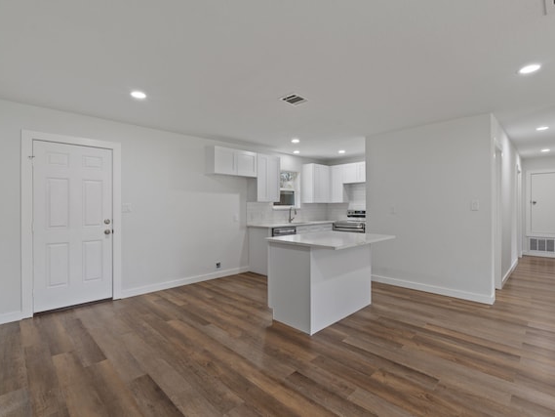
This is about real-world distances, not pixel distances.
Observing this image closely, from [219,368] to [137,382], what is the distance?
0.59 meters

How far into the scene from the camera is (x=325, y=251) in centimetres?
303

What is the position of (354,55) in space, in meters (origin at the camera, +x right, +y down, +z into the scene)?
(0.61, -1.21, 2.27)

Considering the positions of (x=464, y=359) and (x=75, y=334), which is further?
(x=75, y=334)

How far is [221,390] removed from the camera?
201 cm

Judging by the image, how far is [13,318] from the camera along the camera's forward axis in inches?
132

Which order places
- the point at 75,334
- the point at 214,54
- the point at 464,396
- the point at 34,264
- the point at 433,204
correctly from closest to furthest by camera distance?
the point at 464,396, the point at 214,54, the point at 75,334, the point at 34,264, the point at 433,204

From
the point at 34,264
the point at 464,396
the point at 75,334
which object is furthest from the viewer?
the point at 34,264

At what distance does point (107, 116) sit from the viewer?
3872mm

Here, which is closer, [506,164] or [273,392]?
[273,392]

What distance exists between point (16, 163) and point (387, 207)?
4.97 metres

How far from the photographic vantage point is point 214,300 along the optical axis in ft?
13.0

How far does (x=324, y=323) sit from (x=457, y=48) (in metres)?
2.70

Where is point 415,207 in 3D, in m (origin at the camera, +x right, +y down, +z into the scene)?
(2.09, -0.01, 4.34)

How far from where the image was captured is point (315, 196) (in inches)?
268

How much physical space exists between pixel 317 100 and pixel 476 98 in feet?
5.70

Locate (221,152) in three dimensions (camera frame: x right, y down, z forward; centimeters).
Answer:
(-95, -96, 503)

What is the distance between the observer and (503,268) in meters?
4.65

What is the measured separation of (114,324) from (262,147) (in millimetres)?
3974

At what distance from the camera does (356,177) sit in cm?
669

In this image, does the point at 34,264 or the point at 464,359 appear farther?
the point at 34,264

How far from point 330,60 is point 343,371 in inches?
96.8

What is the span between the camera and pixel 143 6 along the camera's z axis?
1.75 metres
